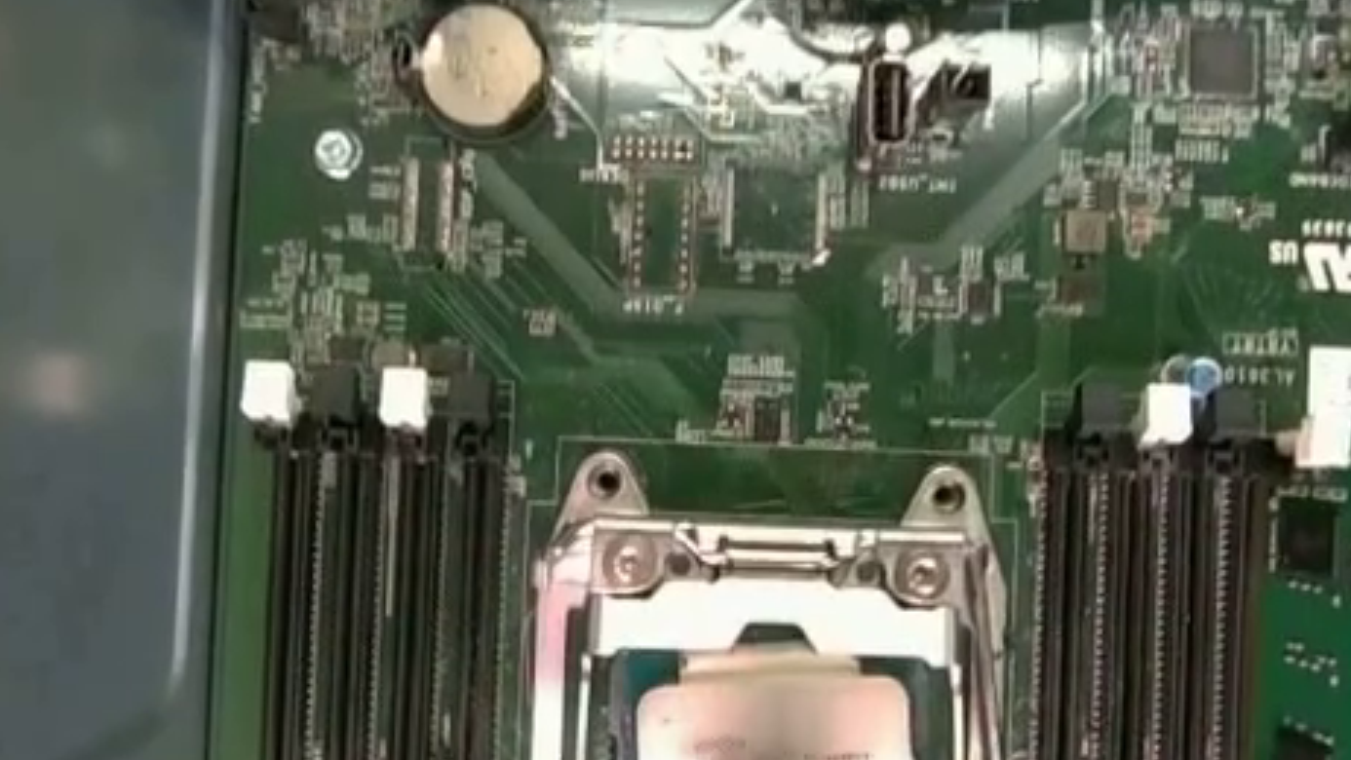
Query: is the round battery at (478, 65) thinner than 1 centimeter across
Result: Nope.
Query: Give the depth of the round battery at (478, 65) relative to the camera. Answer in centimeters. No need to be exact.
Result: 19 centimeters.
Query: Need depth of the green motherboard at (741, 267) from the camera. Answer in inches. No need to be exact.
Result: 8 inches.
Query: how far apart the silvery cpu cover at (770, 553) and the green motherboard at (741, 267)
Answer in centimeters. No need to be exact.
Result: 5 centimeters.
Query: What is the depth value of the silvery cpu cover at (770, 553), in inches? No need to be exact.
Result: 7 inches.
